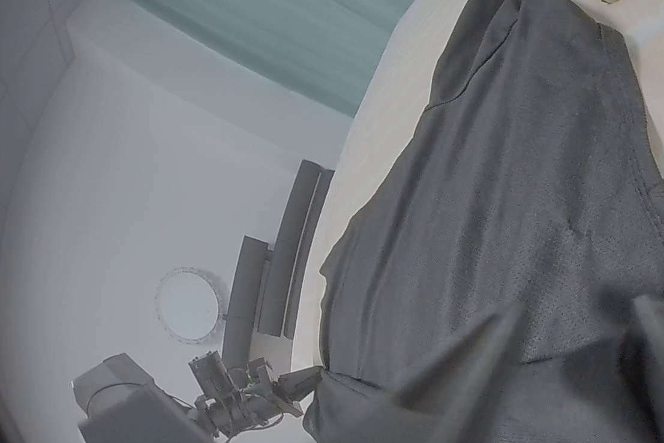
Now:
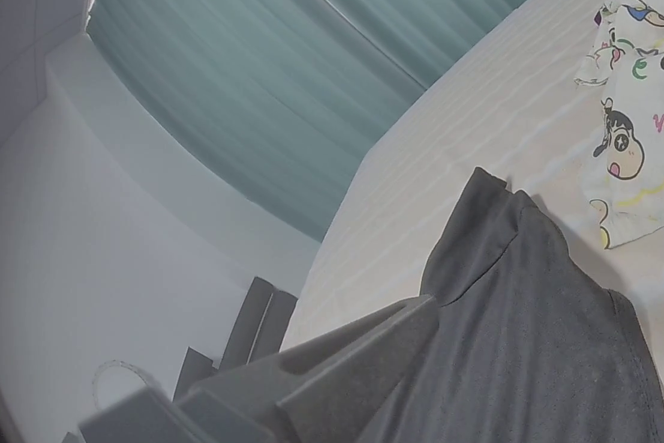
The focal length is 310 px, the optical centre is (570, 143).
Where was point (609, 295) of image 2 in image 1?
[597, 25]
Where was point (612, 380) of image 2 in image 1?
[594, 112]
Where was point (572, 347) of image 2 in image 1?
[556, 85]
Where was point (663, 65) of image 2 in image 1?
out of view
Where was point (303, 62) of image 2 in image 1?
out of view
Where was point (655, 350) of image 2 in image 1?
[645, 80]
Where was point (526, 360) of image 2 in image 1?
[514, 115]
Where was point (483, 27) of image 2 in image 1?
out of view
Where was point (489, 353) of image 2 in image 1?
[483, 124]
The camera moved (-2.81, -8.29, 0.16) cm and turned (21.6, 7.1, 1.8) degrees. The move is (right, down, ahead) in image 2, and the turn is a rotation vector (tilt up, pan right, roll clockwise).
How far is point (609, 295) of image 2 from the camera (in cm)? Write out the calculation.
In image 1: (597, 25)
Lens distortion: too large to triangulate
Depth by eye ≈ 15.9 cm
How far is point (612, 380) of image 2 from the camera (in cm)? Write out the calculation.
In image 1: (594, 112)
Lens distortion: too large to triangulate
Depth by eye ≈ 13.6 cm
